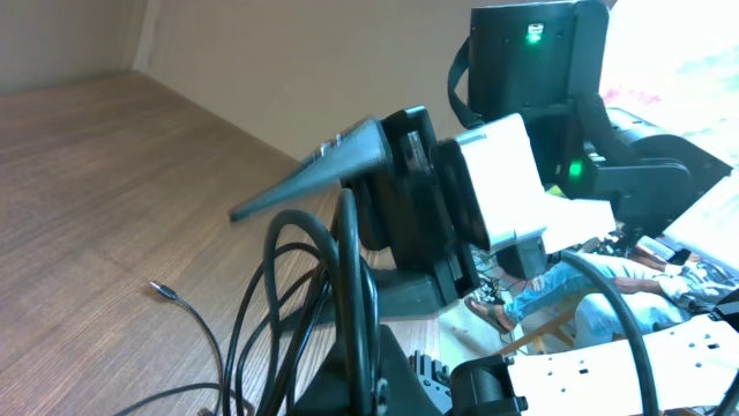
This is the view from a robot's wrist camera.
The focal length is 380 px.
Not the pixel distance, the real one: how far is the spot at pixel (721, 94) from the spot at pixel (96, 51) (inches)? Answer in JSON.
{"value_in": 101.2}
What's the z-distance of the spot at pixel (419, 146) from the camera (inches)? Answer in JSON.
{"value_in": 7.2}
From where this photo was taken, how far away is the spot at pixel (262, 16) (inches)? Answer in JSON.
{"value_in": 30.0}
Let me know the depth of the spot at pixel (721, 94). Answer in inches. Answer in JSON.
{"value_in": 73.1}
